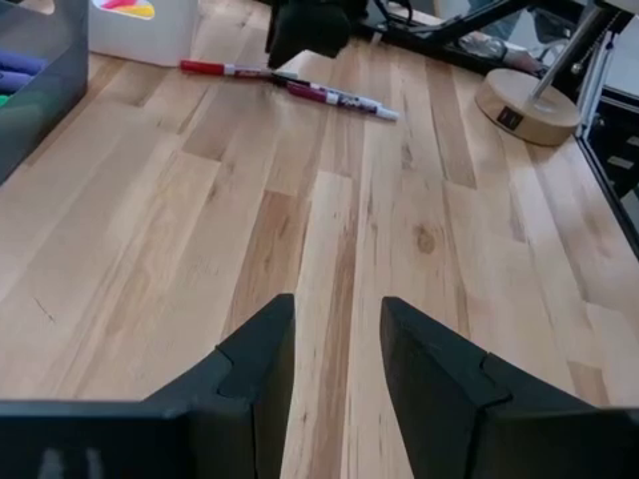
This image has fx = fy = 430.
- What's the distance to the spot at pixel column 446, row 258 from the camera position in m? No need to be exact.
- 0.39 m
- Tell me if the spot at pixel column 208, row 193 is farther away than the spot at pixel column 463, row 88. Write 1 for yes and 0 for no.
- 0
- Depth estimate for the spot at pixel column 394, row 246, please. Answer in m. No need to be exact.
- 0.38 m
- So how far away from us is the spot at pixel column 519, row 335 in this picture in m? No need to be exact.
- 0.36 m
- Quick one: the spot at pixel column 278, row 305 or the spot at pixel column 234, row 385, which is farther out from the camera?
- The spot at pixel column 278, row 305
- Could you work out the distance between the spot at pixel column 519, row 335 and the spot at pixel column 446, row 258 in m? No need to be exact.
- 0.09 m
